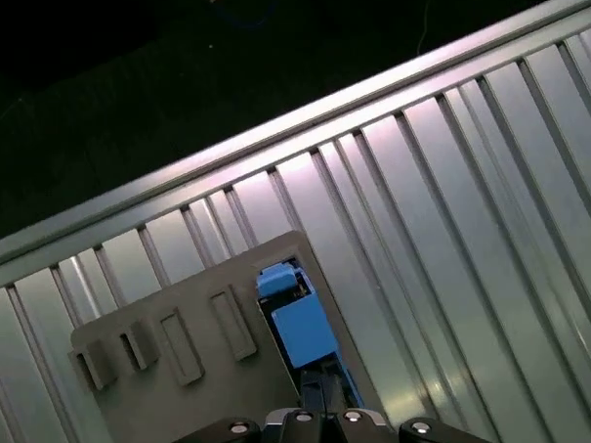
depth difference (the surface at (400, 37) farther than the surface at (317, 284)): 33.8 inches
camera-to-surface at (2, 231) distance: 43.8 inches
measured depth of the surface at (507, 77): 13.2 inches
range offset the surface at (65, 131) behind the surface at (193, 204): 31.6 inches
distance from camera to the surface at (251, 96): 45.0 inches
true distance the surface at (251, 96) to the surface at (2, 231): 32.5 inches
